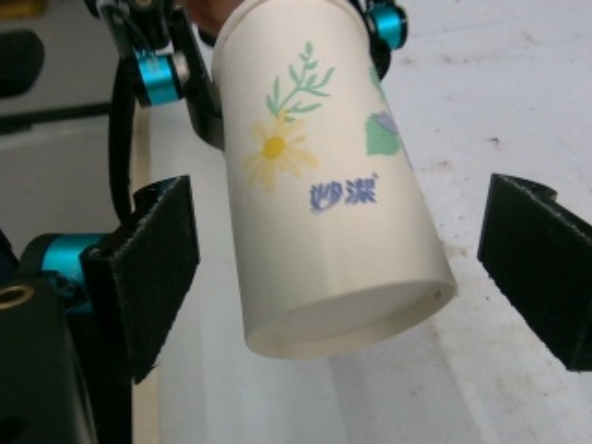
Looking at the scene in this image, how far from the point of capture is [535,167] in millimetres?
284

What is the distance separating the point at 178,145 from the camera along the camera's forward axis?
319 mm

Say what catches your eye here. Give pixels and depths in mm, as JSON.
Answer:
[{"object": "cup", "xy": [322, 185], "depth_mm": 77}]

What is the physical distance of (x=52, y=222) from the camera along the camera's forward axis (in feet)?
3.534

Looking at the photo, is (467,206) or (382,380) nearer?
(382,380)

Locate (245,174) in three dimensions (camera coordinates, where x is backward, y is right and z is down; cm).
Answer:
(-8.8, -1.1, -1.0)

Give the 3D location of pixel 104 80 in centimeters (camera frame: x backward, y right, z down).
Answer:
(-149.1, -70.3, -52.1)

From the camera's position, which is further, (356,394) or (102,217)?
(102,217)

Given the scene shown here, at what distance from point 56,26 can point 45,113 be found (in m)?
0.682

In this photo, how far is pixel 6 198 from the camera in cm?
114.4

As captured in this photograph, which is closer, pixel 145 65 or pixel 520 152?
pixel 145 65

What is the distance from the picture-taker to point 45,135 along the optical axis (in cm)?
131.1

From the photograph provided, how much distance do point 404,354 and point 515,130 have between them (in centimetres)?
21.1

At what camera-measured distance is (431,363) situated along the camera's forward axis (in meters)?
0.201

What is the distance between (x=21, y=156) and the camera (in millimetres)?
1252

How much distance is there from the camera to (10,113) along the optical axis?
138.0cm

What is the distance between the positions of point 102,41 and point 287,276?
1.944m

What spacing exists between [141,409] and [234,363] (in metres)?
0.048
